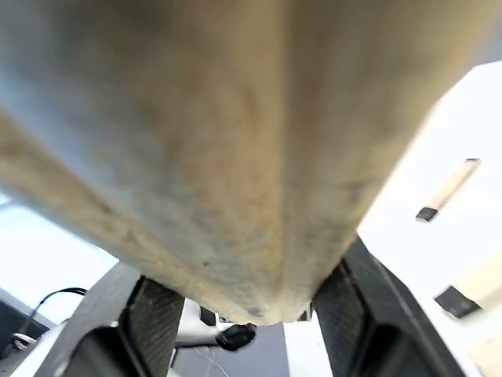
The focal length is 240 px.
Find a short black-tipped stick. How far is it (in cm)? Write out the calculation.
Pixel: (448, 191)
Endpoints: (421, 221), (474, 158)
Apparent size = sqrt((474 - 421)**2 + (221 - 158)**2) = 82 px
Actual size ~ 14.0 cm
Depth = focal length * actual size / apparent size = 240 * 14.0 / 82 = 41.0 cm
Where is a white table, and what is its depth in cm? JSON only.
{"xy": [400, 252], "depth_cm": 39.0}
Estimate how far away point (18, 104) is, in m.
0.04
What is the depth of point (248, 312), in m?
0.09
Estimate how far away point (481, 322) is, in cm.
24.8
